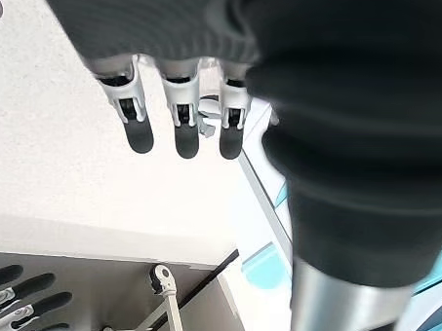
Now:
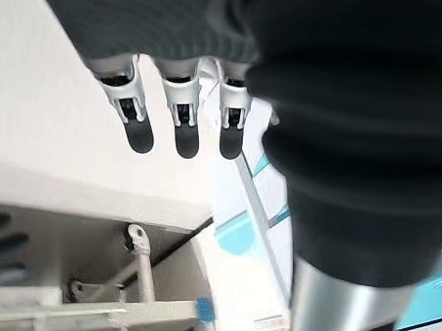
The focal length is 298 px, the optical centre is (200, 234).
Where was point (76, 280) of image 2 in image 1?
[107, 328]
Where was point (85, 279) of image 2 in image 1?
[116, 326]
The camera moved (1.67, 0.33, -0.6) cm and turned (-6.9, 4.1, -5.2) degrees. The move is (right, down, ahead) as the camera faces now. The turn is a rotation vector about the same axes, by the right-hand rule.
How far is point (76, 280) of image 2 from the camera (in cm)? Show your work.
In image 1: (107, 328)
Lens distortion: small
With the camera's turn undone = (107, 328) rotated by (6.9, -4.1, 5.2) degrees = (79, 282)
Parallax in x = 79 − 76 = 3 px, too small to triangulate
Estimated depth ≈ 165.6 cm
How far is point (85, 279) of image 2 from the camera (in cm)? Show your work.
In image 1: (116, 326)
Lens distortion: small
With the camera's turn undone = (116, 326) rotated by (6.9, -4.1, 5.2) degrees = (89, 281)
Parallax in x = 89 − 85 = 4 px, too small to triangulate
Estimated depth ≈ 166.9 cm
